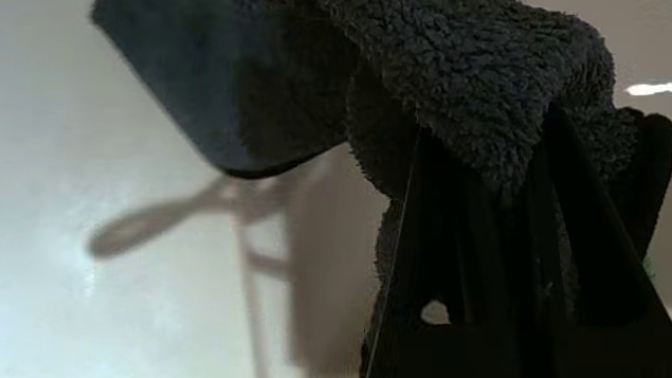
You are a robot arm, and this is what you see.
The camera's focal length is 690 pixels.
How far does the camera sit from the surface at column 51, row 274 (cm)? around 33.2 centimeters
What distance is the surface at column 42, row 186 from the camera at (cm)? around 32.8 centimeters
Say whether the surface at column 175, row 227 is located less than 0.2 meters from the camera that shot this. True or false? false
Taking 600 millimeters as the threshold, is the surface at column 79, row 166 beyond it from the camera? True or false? false
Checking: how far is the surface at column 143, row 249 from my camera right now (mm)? around 336 millimeters
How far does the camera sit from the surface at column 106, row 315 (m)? around 0.336 meters
